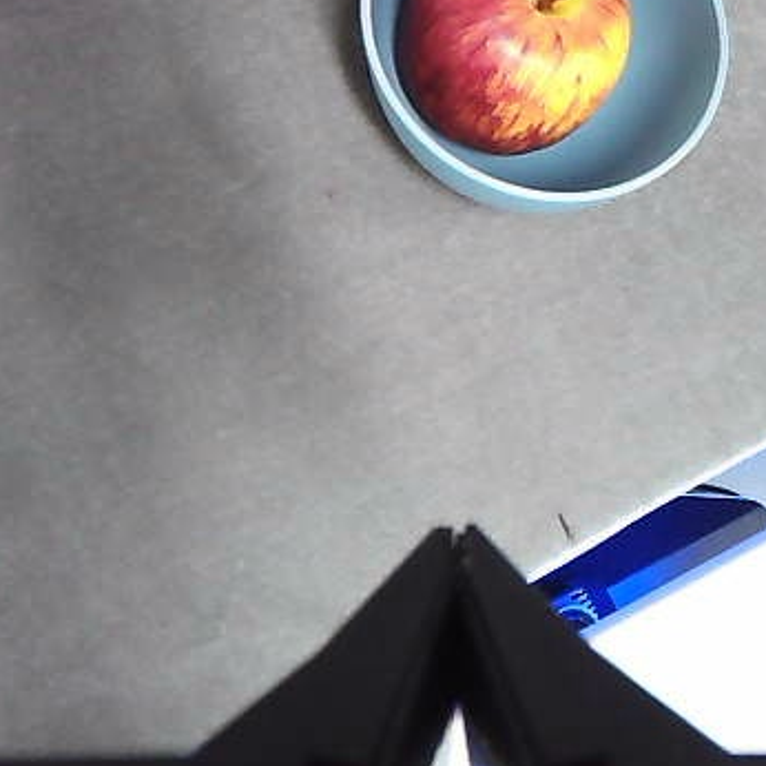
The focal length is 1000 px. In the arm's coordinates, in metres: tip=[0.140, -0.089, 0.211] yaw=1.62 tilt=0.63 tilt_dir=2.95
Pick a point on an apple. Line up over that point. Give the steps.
Apple: at (516, 27)
Spot straight below the gripper: (351, 610)
Gap right in the picture ≈ 0.042 m
Gap up in the picture ≈ 0.171 m
Picture right, in the arm's axes = (cos(yaw), sin(yaw)) = (cos(1.62), sin(1.62)) = (-0.049, 0.999)
Picture up, in the arm's axes = (-sin(yaw), cos(yaw)) = (-0.999, -0.049)
Move = gap right * picture right + gap up * picture up = 0.042 * (-0.049, 0.999) + 0.171 * (-0.999, -0.049) = (-0.173, 0.034) m
Goal = tip + move = (0.140, -0.089) + (-0.173, 0.034) = (-0.033, -0.055) m
Distance to move = sqrt((-0.173)^2 + 0.034^2) = 0.176 m
Lined up before moving (within 0.02 m)? 0.176 >= 0.02, so no
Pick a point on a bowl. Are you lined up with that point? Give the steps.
Bowl: at (671, 76)
Spot straight below the gripper: (351, 610)
Gap right in the picture ≈ 0.101 m
Gap up in the picture ≈ 0.172 m
Picture right, in the arm's axes = (cos(yaw), sin(yaw)) = (cos(1.62), sin(1.62)) = (-0.049, 0.999)
Picture up, in the arm's axes = (-sin(yaw), cos(yaw)) = (-0.999, -0.049)
Move = gap right * picture right + gap up * picture up = 0.101 * (-0.049, 0.999) + 0.172 * (-0.999, -0.049) = (-0.177, 0.092) m
Goal = tip + move = (0.140, -0.089) + (-0.177, 0.092) = (-0.037, 0.003) m
Distance to move = sqrt((-0.177)^2 + 0.092^2) = 0.199 m
Lined up (within 0.02 m)? 0.199 >= 0.02, so no
